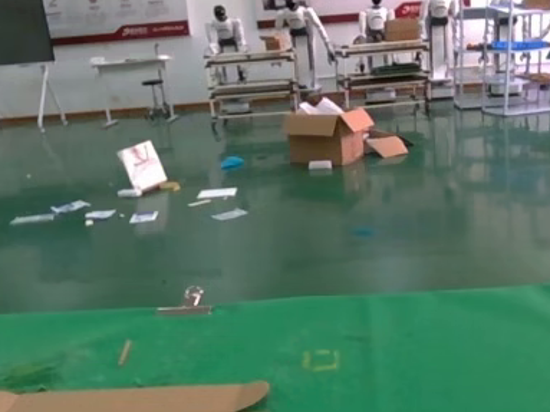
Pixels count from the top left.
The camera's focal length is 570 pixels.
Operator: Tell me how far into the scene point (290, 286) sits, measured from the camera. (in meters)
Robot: 2.593 meters.
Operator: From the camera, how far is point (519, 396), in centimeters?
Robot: 52.0 centimeters.
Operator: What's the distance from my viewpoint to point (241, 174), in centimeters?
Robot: 449.1 centimeters.
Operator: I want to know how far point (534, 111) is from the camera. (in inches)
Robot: 230.5 inches.
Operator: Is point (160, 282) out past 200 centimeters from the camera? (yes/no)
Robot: Yes.
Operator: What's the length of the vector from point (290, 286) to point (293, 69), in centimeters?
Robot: 420.0 centimeters.
